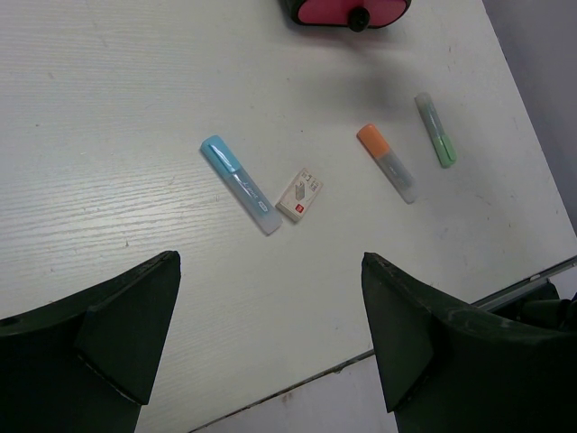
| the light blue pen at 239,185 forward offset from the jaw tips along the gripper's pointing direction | 17.9 centimetres |
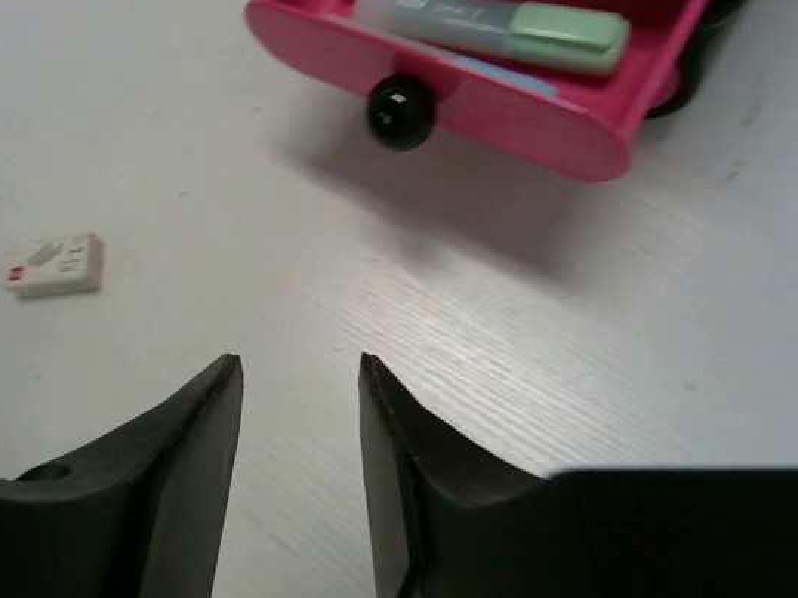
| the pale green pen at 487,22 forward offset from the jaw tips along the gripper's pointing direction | 16.6 centimetres |
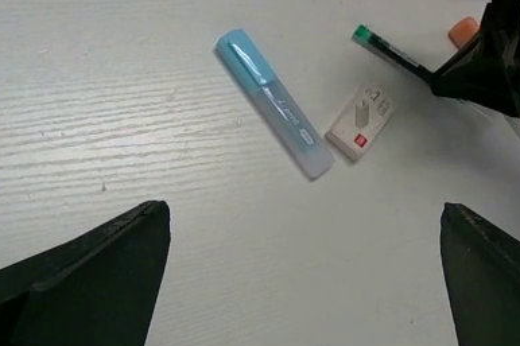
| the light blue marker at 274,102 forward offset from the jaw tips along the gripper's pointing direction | 18.0 centimetres |
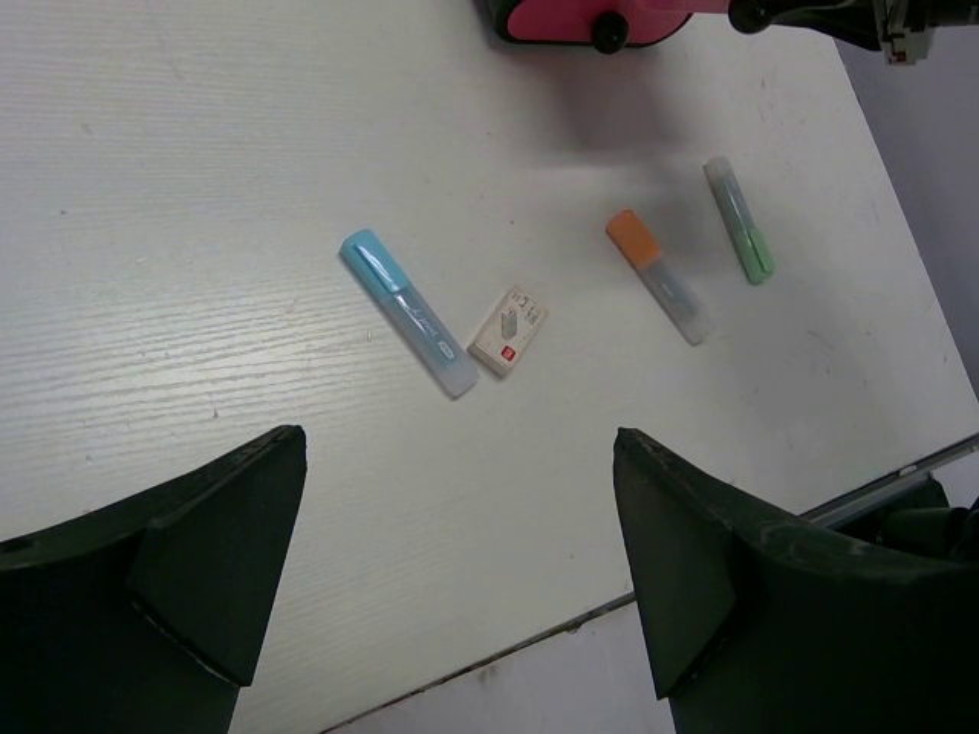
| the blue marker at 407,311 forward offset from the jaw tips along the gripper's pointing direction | 18.0 centimetres |
